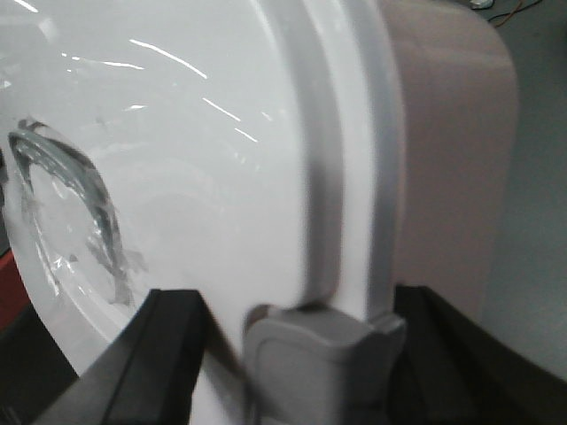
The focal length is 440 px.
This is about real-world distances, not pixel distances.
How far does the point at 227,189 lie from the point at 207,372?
0.053 m

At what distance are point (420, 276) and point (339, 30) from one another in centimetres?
6.4

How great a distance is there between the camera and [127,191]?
5.32 inches

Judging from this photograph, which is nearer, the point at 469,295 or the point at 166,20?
the point at 166,20

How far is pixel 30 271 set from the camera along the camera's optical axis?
0.286 m

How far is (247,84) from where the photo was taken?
8.7 cm

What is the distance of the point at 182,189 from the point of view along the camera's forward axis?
0.110 m

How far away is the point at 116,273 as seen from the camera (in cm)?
16.6

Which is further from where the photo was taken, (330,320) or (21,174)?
(21,174)

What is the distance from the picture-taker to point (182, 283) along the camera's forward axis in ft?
0.398

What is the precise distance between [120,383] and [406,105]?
0.074m

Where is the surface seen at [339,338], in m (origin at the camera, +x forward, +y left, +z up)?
(0.079, -0.010, -0.025)

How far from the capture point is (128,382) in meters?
0.075

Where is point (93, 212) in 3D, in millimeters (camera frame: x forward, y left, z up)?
(157, 67, -5)

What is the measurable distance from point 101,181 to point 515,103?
0.131 metres

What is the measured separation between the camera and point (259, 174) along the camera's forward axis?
9.0 cm

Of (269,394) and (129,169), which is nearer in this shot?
(269,394)

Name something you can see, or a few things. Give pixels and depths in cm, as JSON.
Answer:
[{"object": "bin", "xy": [196, 159], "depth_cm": 10.3}]
